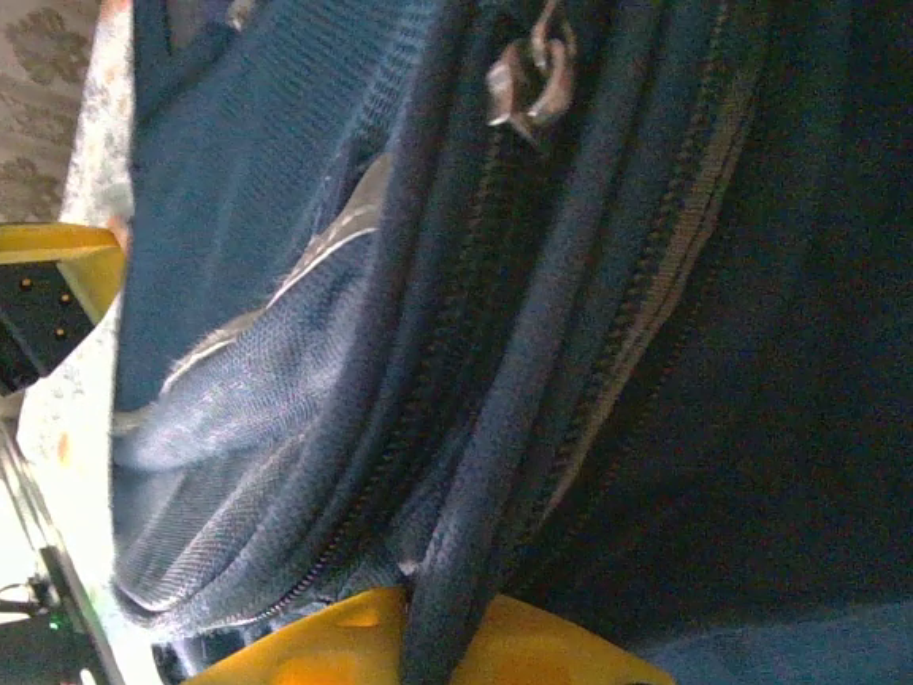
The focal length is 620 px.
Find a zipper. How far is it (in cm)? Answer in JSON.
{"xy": [530, 83], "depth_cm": 6.7}
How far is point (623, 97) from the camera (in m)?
0.065
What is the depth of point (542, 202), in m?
0.069
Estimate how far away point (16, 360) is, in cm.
29.2
